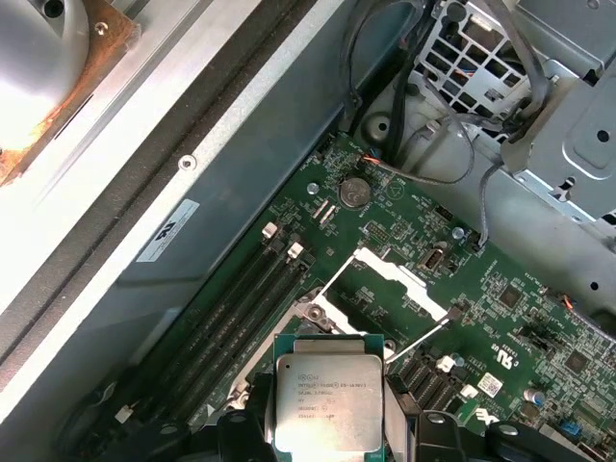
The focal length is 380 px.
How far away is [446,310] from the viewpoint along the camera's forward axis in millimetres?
253

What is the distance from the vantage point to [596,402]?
0.792ft

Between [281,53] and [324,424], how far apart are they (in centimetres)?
12.9

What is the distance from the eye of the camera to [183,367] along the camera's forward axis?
0.807 feet

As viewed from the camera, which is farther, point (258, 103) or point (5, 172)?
point (5, 172)

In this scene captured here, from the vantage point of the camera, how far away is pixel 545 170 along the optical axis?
0.566ft

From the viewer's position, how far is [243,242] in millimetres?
253

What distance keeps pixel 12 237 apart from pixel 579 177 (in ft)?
1.180

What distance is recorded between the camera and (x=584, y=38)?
180 millimetres

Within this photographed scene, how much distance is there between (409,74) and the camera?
10.63 inches

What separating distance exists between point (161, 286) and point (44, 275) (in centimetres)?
8.3

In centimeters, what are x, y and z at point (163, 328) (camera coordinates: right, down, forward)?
(-9.5, 6.1, 24.8)

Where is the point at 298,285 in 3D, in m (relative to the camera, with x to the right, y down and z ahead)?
(-0.006, 0.033, 0.250)

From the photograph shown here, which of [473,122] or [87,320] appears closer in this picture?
[87,320]

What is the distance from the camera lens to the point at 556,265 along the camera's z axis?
0.265 meters

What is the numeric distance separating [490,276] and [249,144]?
18.3 centimetres

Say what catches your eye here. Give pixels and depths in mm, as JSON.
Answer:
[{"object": "cpu", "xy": [327, 400], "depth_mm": 144}]

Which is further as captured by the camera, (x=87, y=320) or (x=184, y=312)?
(x=184, y=312)
